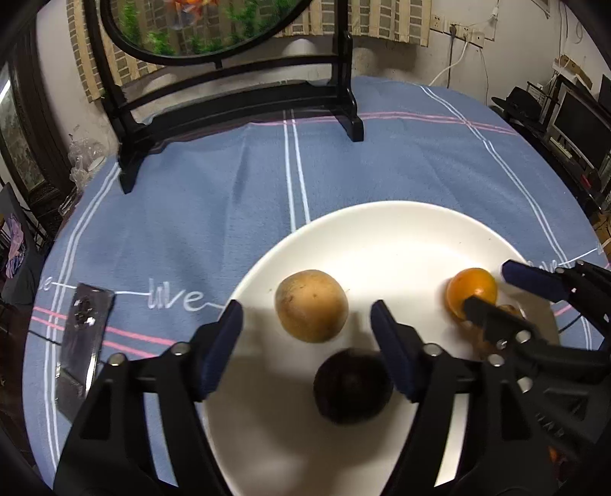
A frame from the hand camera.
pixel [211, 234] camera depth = 195 mm.
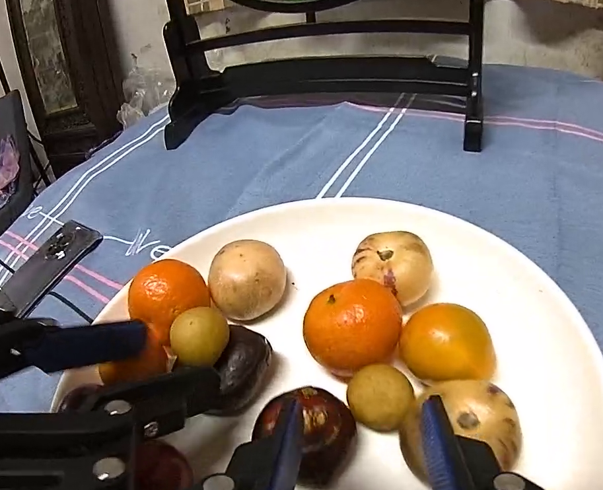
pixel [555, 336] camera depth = 146 mm.
